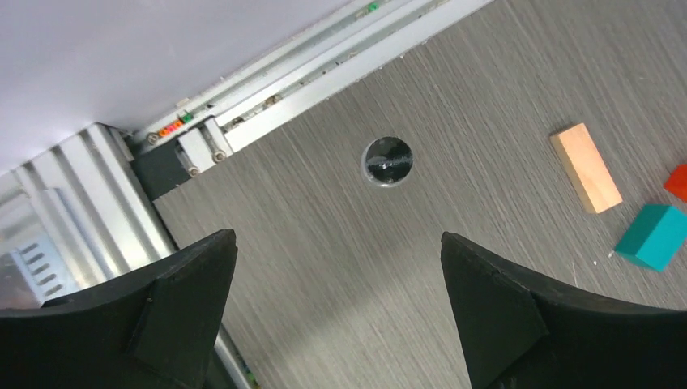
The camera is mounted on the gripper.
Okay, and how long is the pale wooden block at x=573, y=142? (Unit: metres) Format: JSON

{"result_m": 0.075}

